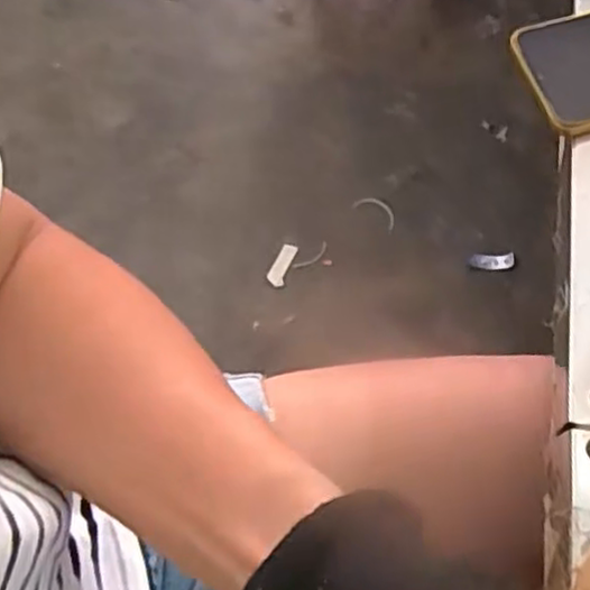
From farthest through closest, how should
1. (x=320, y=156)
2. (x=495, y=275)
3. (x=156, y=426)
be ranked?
(x=320, y=156) > (x=495, y=275) > (x=156, y=426)

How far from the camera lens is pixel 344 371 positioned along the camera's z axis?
509mm

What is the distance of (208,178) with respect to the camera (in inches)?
51.86

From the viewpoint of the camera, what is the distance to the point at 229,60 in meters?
1.40

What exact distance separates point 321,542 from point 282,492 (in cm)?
3.2

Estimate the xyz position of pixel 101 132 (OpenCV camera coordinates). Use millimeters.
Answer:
(-340, -298, 1387)

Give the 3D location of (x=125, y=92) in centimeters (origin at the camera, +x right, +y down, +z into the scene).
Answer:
(-30.2, -37.2, 138.3)

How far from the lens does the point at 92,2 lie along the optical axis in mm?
1505

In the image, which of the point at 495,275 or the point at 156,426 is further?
the point at 495,275

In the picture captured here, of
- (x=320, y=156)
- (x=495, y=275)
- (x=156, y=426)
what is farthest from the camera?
(x=320, y=156)

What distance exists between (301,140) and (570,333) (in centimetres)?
99.0

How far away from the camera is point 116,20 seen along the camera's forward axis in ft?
4.95

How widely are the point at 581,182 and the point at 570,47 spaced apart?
0.323 ft

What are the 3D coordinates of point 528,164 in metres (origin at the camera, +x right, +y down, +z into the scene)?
(0.383, -0.215, 1.182)

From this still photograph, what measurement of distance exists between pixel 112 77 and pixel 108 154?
6.04 inches

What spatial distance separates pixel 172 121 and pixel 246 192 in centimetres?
21.6

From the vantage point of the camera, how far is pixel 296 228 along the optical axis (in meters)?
1.23

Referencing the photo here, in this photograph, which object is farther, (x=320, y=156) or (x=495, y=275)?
(x=320, y=156)

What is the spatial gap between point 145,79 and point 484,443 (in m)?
1.14

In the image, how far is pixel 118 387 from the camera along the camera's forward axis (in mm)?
288

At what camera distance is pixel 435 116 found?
4.095ft

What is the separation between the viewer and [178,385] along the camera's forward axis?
288mm
